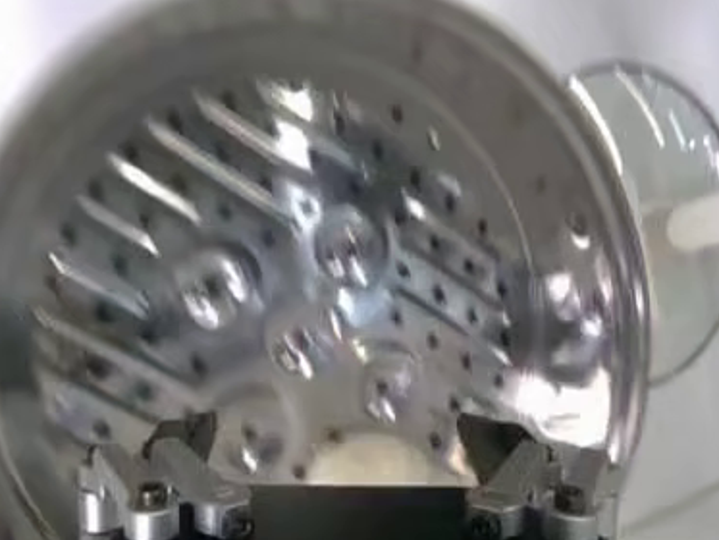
Out of pixel (494,0) and the shiny steel steamer at (303,288), closest to the camera is the shiny steel steamer at (303,288).
The distance from the camera to pixel (66,515) comes out to 258 millimeters.
Comparing how far pixel (72,249) and pixel (330,74) are from the camera, the farther is pixel (330,74).
Pixel (62,35) appears at a camera distance of 399 millimeters.
The distance between the lens and pixel (309,417) is 312 millimeters.
Looking through the camera, pixel (224,527) is about 132 millimeters away.
distance from the shiny steel steamer at (303,288) to pixel (330,74) is roughly 106 millimeters
The distance separating pixel (309,417) and pixel (72,249) is roughly 137 millimeters.
